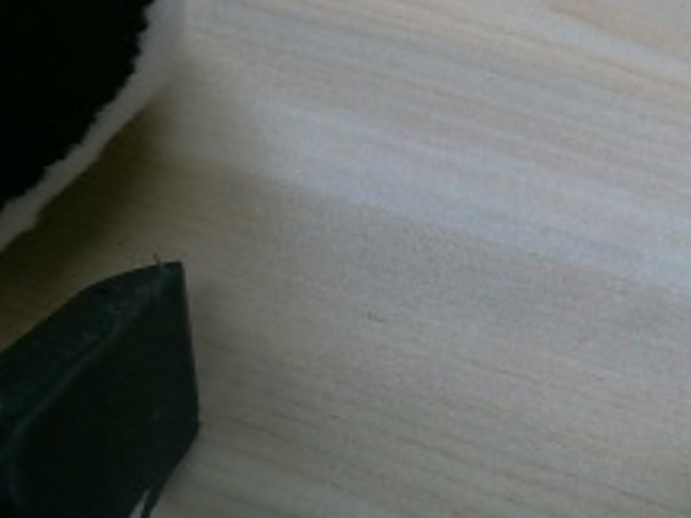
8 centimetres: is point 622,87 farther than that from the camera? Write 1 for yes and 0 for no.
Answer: 1
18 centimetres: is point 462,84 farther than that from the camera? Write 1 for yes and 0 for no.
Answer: 0
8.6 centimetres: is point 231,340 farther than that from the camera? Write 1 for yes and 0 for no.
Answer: 1
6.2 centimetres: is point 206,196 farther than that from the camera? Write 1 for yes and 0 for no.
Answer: 1
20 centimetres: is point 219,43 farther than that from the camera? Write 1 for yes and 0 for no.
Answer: 0
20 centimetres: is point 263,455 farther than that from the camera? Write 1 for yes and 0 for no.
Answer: 0
